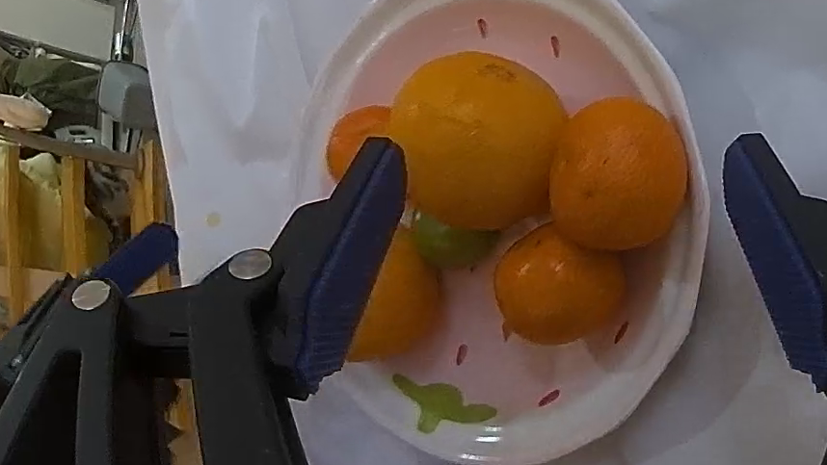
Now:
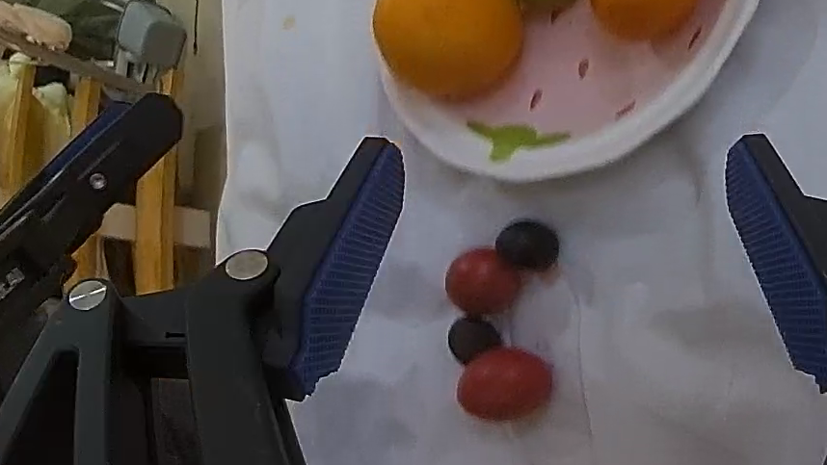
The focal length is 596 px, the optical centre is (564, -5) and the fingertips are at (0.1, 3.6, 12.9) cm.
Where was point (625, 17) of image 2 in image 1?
[538, 327]
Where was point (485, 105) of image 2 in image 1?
[409, 359]
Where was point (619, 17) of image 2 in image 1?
[532, 327]
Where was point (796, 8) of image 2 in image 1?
[739, 311]
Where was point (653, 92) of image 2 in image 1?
[579, 386]
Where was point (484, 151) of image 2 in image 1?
[411, 416]
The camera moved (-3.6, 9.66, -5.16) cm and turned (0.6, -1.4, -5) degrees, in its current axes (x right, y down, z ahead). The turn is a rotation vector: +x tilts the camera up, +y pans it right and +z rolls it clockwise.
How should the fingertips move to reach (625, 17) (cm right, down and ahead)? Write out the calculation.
Same point in image 1: (538, 327)
Lens distortion: too large to triangulate
Depth by eye ≈ 21.6 cm
Right of the camera = (x - centre x) · depth / focal length = (625 - 564) · 21.6 / 596 = 2.2 cm
Down from the camera = (y - centre y) · depth / focal length = (17 - (-5)) · 21.6 / 596 = 0.8 cm
Offset = (right, down, depth) - fingertips = (2.2, 0.8, 21.6) - (0.1, 3.6, 12.9) = (2.1, -2.8, 8.7) cm
Between the fingers? no
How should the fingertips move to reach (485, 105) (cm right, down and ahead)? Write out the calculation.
Same point in image 1: (409, 359)
Lens distortion: too large to triangulate
Depth by eye ≈ 26.1 cm
Right of the camera = (x - centre x) · depth / focal length = (485 - 564) · 26.1 / 596 = -3.5 cm
Down from the camera = (y - centre y) · depth / focal length = (105 - (-5)) · 26.1 / 596 = 4.8 cm
Offset = (right, down, depth) - fingertips = (-3.5, 4.8, 26.1) - (0.1, 3.6, 12.9) = (-3.6, 1.2, 13.2) cm
Between the fingers? no
